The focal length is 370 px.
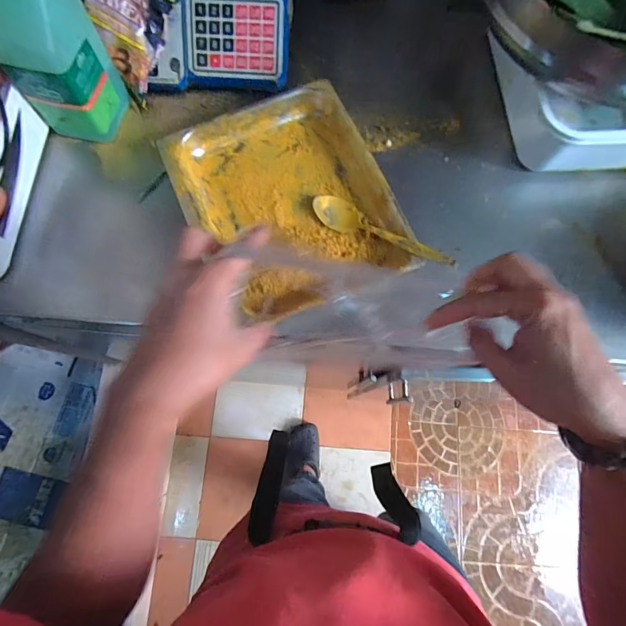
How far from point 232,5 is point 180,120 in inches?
6.15

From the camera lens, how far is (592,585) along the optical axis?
0.245m

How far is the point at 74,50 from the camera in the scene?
398mm

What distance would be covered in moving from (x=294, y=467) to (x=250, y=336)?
949 mm

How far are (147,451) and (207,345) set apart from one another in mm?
65

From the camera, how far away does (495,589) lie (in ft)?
3.690

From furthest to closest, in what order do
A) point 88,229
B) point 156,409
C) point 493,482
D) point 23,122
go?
point 493,482
point 88,229
point 23,122
point 156,409

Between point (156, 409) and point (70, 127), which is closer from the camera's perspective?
point (156, 409)

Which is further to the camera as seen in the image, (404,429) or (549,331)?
(404,429)

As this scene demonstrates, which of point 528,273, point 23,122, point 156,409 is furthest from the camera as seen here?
point 23,122

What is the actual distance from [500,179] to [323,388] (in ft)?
2.941

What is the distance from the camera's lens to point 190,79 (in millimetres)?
506

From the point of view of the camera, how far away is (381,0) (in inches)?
22.88

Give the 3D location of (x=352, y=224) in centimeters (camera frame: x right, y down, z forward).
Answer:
(5.0, -11.1, 46.6)

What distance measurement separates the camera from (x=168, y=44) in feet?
1.583

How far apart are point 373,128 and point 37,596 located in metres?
0.574

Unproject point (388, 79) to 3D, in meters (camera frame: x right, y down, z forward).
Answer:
(0.133, -0.409, 0.652)

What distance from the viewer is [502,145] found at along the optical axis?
51.3cm

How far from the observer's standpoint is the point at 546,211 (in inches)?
19.09

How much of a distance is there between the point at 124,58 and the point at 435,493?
130.7 centimetres

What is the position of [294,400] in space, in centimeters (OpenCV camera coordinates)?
(-6.0, 28.9, 123.1)

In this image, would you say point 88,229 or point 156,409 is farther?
point 88,229

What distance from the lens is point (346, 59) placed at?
63.8 cm
